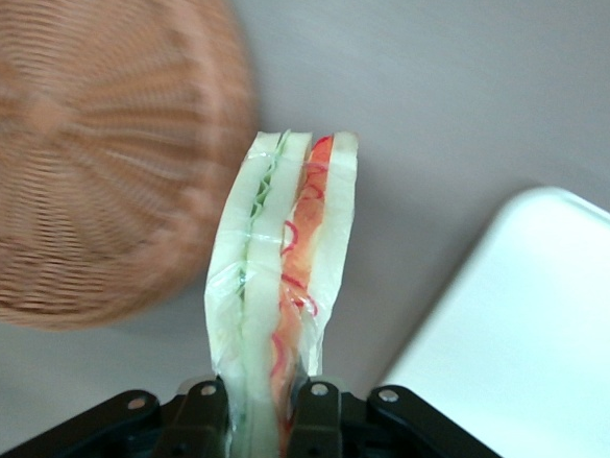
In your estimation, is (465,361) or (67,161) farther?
(465,361)

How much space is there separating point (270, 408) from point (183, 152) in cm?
20.7

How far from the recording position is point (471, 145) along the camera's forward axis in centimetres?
27.9

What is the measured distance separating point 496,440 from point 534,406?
0.148ft

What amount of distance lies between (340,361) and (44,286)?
0.774 feet

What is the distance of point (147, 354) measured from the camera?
35.0cm

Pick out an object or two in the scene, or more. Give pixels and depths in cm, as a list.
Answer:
- reddish-brown wicker basket (77,150): 28.4 cm
- cream tray (545,329): 31.5 cm
- sandwich (283,275): 13.1 cm

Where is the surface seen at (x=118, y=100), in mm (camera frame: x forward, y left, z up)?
(273, 128, 88)

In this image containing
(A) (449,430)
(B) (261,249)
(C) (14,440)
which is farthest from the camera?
(C) (14,440)

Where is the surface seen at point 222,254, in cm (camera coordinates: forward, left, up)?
(13.5, 2.8, -0.8)

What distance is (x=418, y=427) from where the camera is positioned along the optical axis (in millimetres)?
100

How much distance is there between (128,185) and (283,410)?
0.226 m

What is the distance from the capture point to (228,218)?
14.1 cm

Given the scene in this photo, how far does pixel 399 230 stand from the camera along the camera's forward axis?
300 mm

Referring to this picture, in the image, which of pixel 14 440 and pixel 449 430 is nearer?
pixel 449 430

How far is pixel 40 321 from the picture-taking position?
0.277 metres

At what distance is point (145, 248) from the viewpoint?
0.297 metres

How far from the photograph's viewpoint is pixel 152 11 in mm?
254
